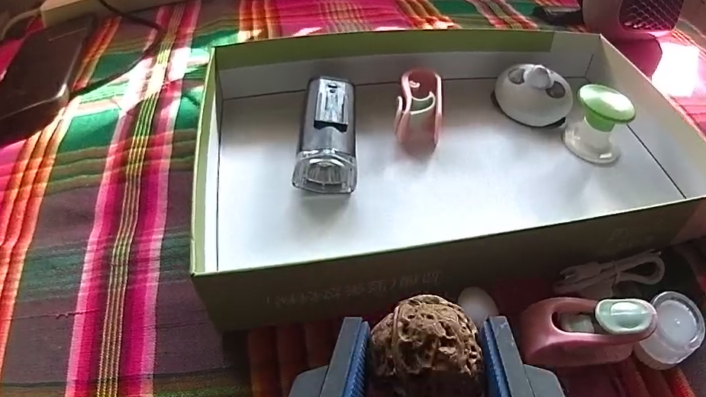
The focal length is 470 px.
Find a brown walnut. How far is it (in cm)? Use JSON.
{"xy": [427, 365], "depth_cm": 10.4}
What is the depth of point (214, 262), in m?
0.166
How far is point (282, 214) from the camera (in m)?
0.193
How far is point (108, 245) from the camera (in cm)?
17.2
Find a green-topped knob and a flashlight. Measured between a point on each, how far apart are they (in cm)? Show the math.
Green-topped knob: pixel (599, 124), depth: about 23.4 cm
Flashlight: pixel (328, 136), depth: about 19.6 cm
Gap in the image plane: about 13.4 cm
Depth gap = 23.4 - 19.6 = 3.8 cm
Total distance = sqrt(gap in the image plane^2 + depth gap^2) = sqrt(13.4^2 + 3.8^2) = 13.9 cm
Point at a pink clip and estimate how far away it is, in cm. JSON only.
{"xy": [420, 109], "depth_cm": 23.6}
